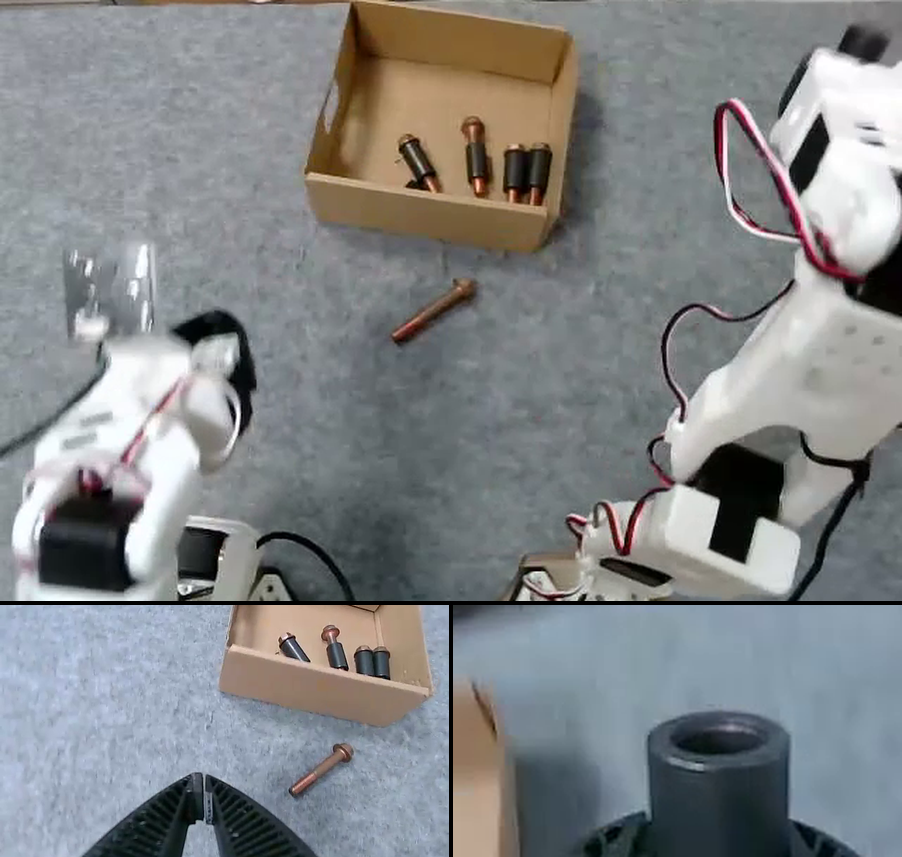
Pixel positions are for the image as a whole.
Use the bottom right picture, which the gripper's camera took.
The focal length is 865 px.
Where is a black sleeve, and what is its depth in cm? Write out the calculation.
Pixel: (719, 800)
Endpoints: (654, 855), (790, 855)
Span in the image = 790 - 654 = 136 px
Real span ≈ 1.9 cm
Distance = focal length · real span / span in the image = 865 · 1.9 / 136 = 12.1 cm
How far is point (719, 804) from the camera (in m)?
0.118
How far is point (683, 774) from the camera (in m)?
0.117
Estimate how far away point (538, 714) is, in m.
0.464
